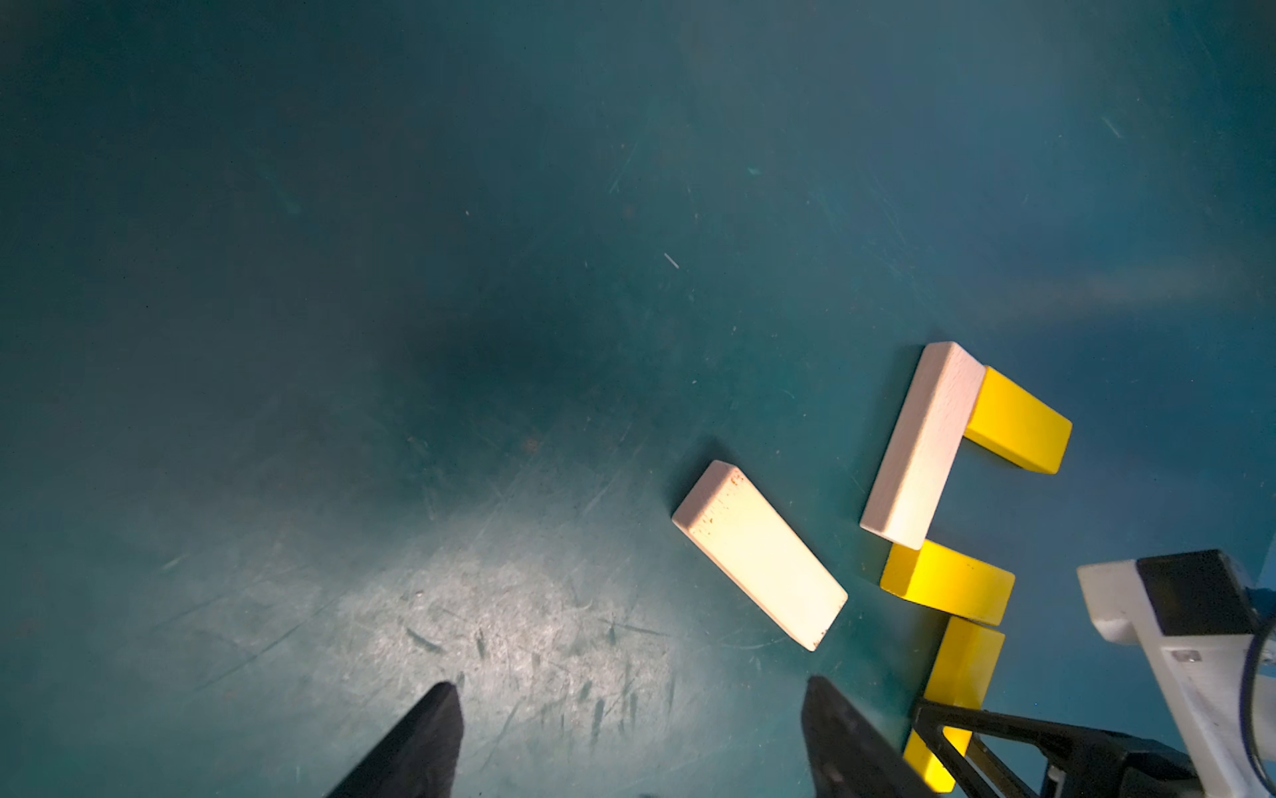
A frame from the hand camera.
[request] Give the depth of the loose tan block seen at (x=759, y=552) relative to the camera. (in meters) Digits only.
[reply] 0.172
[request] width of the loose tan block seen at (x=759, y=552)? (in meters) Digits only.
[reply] 0.029
